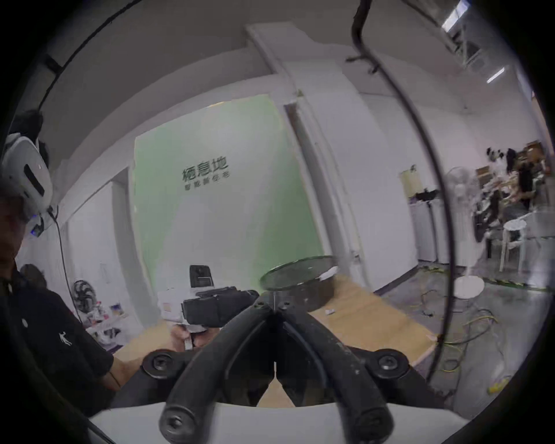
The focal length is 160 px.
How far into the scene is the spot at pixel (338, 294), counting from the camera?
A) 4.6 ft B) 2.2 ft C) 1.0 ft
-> B) 2.2 ft
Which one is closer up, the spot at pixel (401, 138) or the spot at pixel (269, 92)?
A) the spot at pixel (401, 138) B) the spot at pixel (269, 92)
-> B) the spot at pixel (269, 92)
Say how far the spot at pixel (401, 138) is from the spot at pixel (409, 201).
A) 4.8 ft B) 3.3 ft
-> A) 4.8 ft
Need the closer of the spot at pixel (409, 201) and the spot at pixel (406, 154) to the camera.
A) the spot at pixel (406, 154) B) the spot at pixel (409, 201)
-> B) the spot at pixel (409, 201)
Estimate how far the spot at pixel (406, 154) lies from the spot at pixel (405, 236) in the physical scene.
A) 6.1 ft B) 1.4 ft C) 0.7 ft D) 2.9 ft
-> A) 6.1 ft
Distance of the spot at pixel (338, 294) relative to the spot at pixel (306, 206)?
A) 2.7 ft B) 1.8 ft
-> B) 1.8 ft
